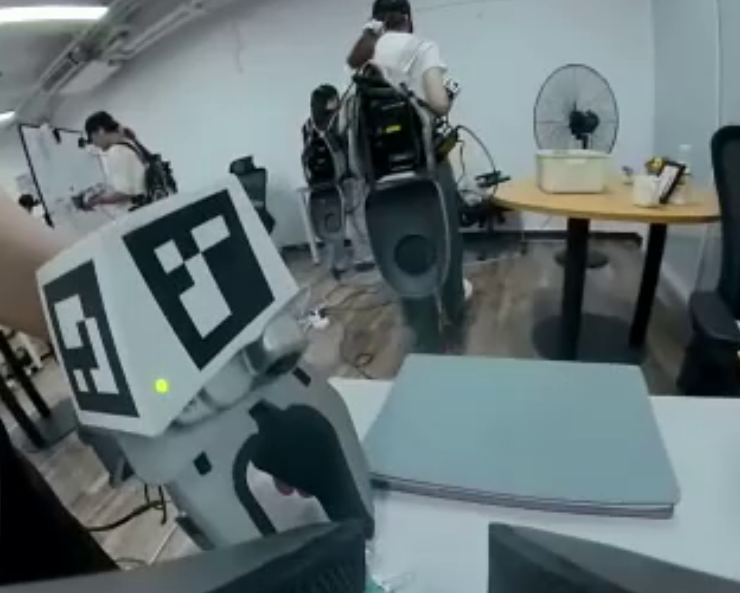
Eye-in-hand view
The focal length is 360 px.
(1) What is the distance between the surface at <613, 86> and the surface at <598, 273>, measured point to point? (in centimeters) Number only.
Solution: 142
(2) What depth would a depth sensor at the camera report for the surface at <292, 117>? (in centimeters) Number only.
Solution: 304
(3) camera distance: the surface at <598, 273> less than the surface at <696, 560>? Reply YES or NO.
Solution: NO
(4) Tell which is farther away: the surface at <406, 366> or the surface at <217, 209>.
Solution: surface at <406, 366>
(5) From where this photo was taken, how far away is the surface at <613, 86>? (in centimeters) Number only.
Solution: 209
